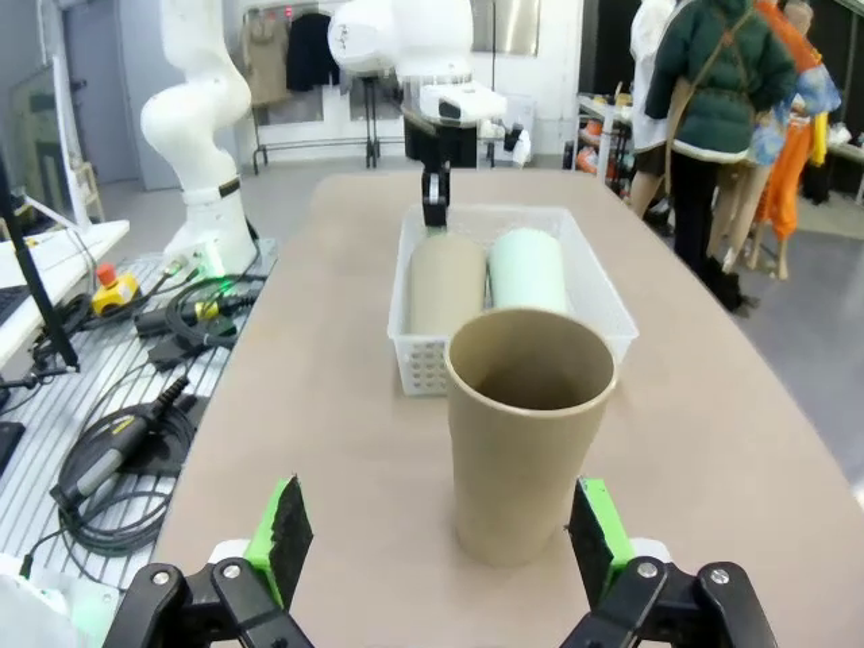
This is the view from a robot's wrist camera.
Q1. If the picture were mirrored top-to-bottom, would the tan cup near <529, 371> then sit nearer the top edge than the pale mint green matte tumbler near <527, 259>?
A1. Yes.

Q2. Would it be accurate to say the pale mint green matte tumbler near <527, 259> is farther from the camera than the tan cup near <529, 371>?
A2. Yes.

